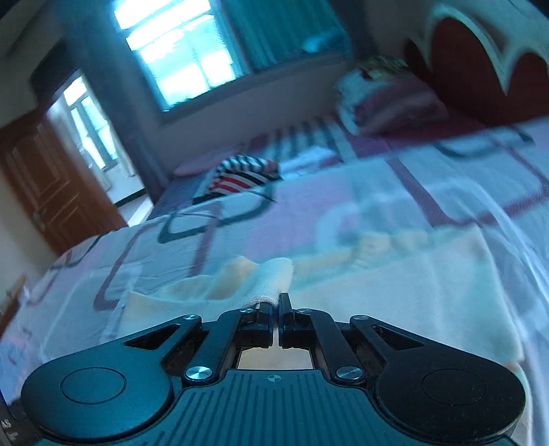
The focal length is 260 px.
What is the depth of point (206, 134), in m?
1.86
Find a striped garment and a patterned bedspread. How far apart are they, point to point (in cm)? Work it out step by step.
Striped garment: pixel (241, 172), depth ≈ 93.3 cm
Patterned bedspread: pixel (489, 178), depth ≈ 27.2 cm
Offset across the image ≈ 46.9 cm
Depth offset = 93.3 − 27.2 = 66.1 cm
Distance = √(offset across the image² + depth offset²) = √(46.9² + 66.1²) = 81.0 cm
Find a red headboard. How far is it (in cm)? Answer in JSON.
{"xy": [462, 74], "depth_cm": 83.2}
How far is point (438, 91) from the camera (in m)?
1.12
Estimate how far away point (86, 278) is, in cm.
48.0
